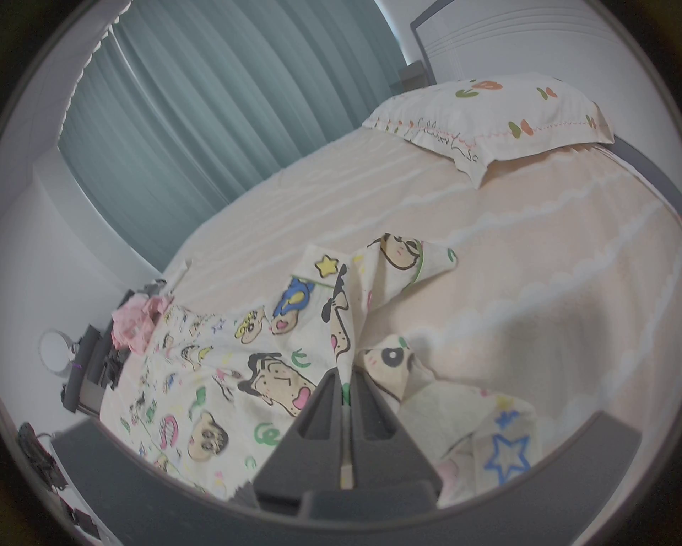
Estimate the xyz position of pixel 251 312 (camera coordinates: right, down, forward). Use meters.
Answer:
(-0.095, 0.042, 0.182)

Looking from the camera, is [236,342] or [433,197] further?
[433,197]

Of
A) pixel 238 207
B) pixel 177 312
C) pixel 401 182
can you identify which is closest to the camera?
pixel 401 182

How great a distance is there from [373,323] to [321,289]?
0.05 m

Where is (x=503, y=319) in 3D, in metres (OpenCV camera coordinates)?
(0.100, 0.028, 0.088)

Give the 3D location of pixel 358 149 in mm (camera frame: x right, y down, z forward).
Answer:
(52, -358, 469)

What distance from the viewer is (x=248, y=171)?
46.48 inches

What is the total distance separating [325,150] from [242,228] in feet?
1.69

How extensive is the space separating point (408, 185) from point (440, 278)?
6.33 inches

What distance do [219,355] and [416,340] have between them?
0.18m

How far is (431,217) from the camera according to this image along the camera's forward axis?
170mm

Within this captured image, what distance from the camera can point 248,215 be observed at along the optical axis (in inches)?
21.82

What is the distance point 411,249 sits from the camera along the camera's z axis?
10.9cm

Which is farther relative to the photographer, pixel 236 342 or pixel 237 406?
pixel 236 342

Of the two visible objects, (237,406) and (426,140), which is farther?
(426,140)

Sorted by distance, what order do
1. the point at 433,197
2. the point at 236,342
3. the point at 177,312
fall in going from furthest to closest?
the point at 177,312 → the point at 433,197 → the point at 236,342

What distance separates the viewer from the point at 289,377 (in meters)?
0.10

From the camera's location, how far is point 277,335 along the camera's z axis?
0.431 ft

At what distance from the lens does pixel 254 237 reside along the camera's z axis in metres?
0.37

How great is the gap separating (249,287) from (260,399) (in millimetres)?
175

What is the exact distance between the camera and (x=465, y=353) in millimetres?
89

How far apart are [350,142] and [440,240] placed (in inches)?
26.06

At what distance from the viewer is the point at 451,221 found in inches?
6.09
